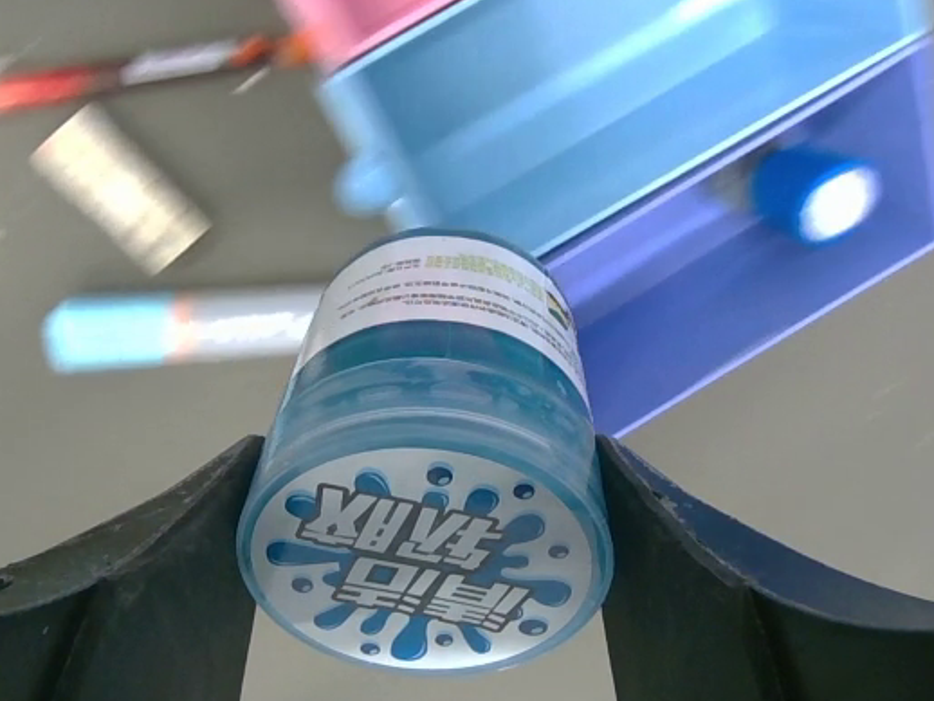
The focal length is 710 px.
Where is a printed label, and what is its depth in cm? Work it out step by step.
Position in the image: (462, 280)
Opposite edges: (323, 296), (574, 324)
Size in pixels = √((574 − 323)² + (324 − 296)²) = 253 px
Real size ≈ 5.4 cm
Distance = focal length × real size / size in pixels = 710 × 5.4 / 253 = 15.2 cm
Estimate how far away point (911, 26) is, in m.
0.213
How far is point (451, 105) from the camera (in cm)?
25.8
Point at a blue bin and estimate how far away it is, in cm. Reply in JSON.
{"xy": [639, 49], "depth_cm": 26.5}
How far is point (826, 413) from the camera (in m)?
0.364
